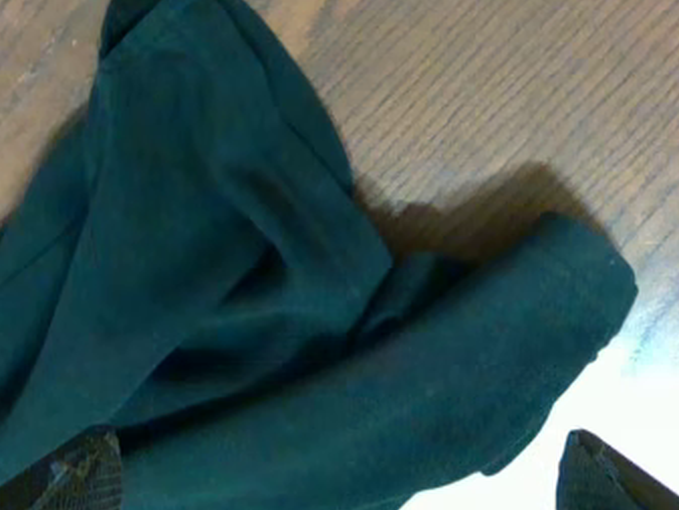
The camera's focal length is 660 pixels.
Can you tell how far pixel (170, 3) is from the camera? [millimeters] 223 mm.
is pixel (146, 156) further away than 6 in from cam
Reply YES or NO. YES.
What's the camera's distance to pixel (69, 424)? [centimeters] 24.3 cm.
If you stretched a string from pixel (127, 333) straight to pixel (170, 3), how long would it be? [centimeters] 11.7 cm.
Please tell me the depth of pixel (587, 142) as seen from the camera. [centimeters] 23.7 cm.
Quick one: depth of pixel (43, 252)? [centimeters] 24.7 cm.
